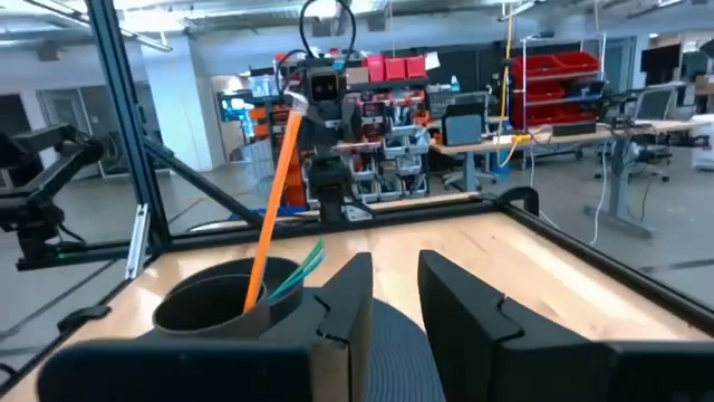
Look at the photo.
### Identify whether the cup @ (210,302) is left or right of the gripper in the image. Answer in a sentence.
To reach the cup @ (210,302), the hand has to go left.

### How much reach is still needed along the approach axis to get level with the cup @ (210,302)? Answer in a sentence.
The cup @ (210,302) lies ahead of the gripper tips, along the gripper axis, by 14.7 centimetres.

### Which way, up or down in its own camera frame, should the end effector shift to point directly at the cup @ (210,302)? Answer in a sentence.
In my own camera frame, to point at the cup @ (210,302) I have to go down.

